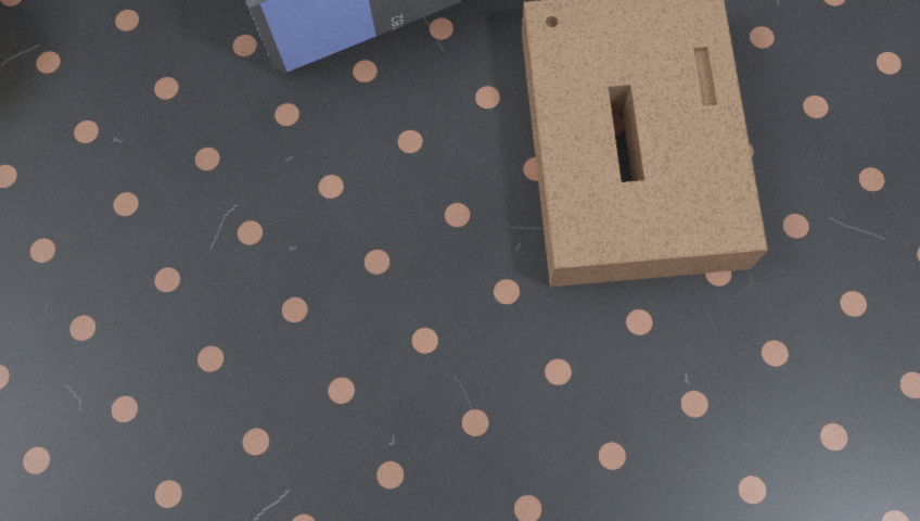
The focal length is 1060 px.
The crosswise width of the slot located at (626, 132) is 0.3 inches.
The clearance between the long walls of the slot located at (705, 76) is 0.2 inches.
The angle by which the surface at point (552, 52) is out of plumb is 90 degrees.
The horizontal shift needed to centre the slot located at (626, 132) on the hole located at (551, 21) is 1.8 inches.
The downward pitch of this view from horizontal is 74 degrees.
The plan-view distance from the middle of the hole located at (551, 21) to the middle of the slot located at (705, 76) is 2.1 inches.
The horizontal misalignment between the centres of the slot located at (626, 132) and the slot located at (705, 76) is 1.3 inches.
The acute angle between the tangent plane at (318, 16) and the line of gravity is 0 degrees.
